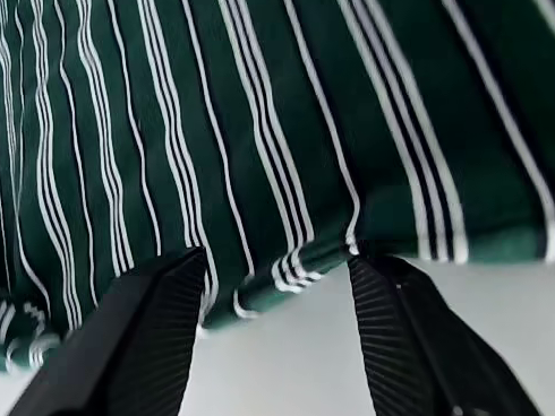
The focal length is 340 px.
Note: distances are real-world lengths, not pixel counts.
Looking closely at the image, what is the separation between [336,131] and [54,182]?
0.547ft

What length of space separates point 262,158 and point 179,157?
41 millimetres

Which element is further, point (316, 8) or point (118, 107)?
point (118, 107)

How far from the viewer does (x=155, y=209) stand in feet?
0.48

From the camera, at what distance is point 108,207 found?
0.16 metres

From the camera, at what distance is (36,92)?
0.710 feet

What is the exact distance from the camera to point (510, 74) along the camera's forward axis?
0.301ft

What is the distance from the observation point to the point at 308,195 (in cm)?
10.7

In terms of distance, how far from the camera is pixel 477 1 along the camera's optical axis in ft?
0.31

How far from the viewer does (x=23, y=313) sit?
7.03 inches

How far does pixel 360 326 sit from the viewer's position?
0.260 ft

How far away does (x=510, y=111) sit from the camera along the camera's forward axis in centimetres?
9.0

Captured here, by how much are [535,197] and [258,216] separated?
0.08m

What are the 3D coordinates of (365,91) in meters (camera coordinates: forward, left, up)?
(0.103, -0.026, 0.034)

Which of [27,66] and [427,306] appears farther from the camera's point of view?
[27,66]

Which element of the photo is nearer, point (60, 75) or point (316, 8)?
point (316, 8)

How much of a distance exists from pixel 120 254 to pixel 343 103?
116 mm

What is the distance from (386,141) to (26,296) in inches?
8.01

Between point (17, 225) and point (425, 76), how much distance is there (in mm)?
231

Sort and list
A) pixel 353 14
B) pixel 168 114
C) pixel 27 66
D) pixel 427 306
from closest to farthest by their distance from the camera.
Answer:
pixel 427 306 → pixel 353 14 → pixel 168 114 → pixel 27 66

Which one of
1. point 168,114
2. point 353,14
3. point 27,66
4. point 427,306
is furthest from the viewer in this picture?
point 27,66

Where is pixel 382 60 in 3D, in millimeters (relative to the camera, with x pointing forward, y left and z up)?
(102, -30, 42)

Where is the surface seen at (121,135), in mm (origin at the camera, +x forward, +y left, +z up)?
(166, 72, 33)
